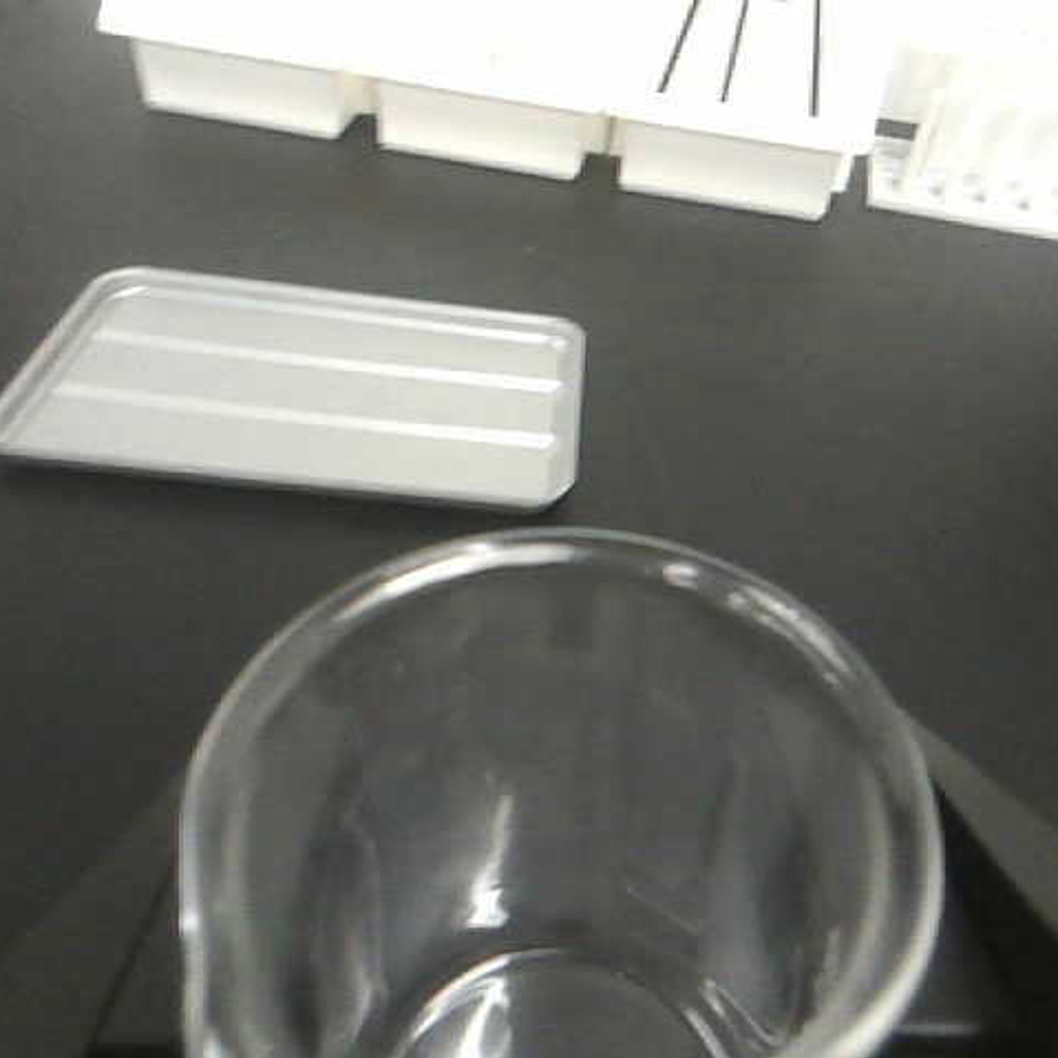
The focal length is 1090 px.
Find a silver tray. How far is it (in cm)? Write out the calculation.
Position in the image: (294, 387)
Edge pixels: (27, 358), (580, 418)
Span in the image = sqrt((580 - 27)^2 + (418 - 358)^2) = 556 px
Actual span ≈ 23.7 cm
Distance = focal length * actual span / span in the image = 1090 * 23.7 / 556 = 46.5 cm
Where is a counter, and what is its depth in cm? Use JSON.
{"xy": [844, 489], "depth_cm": 47.5}
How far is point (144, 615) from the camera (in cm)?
37.5
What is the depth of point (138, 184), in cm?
63.0
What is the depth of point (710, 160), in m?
0.675
